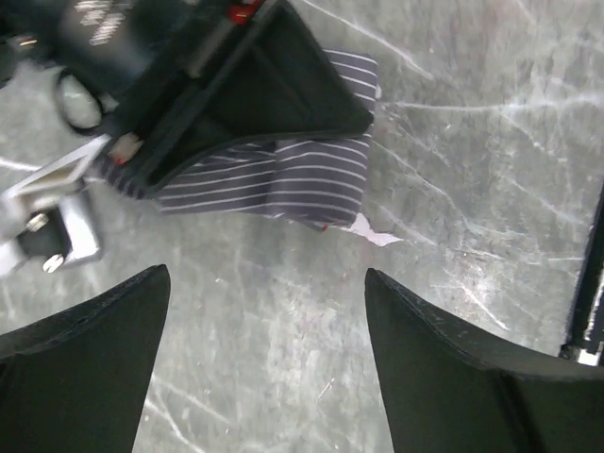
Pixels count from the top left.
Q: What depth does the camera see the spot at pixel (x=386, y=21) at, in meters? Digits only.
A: 0.242
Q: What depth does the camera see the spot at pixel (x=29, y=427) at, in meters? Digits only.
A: 0.066
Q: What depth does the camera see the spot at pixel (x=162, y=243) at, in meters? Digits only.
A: 0.266
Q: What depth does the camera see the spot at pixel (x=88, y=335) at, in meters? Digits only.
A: 0.085
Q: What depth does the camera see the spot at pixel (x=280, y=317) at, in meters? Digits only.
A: 0.261
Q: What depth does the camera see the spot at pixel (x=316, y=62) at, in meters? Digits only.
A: 0.194
